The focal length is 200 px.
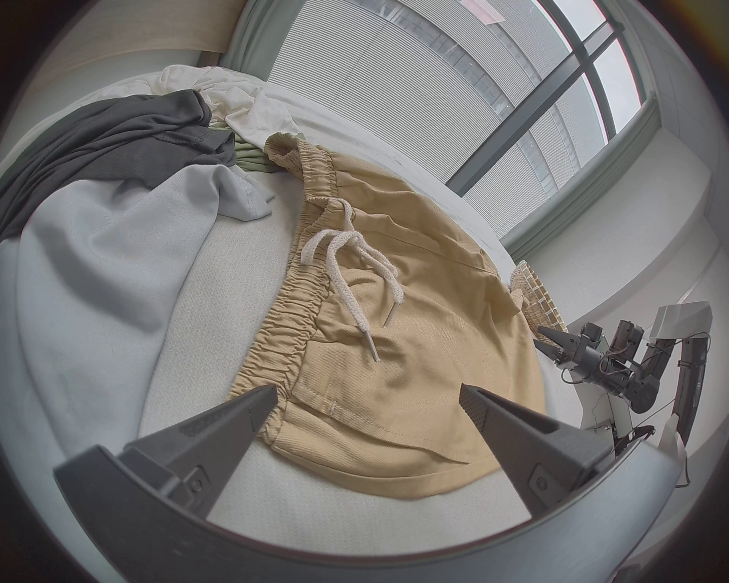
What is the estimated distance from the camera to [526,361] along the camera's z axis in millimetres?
269

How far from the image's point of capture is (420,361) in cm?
14.5

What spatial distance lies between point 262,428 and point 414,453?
0.289ft

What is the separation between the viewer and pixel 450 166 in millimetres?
1156

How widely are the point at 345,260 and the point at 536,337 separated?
53.9cm

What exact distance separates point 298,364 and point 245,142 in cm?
24.5

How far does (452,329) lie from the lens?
0.204 m

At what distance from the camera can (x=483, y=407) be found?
73 mm

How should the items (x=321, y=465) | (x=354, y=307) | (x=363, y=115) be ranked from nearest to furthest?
1. (x=321, y=465)
2. (x=354, y=307)
3. (x=363, y=115)

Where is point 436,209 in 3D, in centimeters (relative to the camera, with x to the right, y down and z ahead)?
(8.1, -9.1, 20.0)

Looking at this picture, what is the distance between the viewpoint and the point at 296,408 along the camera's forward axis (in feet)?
0.287

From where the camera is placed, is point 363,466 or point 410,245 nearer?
point 363,466

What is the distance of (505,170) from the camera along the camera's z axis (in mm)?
1045

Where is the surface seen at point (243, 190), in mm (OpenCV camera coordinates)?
(-92, -77, 126)

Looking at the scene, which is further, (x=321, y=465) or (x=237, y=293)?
(x=237, y=293)

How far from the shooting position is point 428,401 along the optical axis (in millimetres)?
131

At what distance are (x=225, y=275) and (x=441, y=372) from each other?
183 mm

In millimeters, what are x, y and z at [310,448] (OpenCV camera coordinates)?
(-25, 74, 76)

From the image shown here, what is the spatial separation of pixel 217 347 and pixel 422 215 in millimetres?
209

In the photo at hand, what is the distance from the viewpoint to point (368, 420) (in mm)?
98

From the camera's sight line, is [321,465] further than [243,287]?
No

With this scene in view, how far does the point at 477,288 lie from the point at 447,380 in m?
0.140

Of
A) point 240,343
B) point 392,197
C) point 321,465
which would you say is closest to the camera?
point 321,465
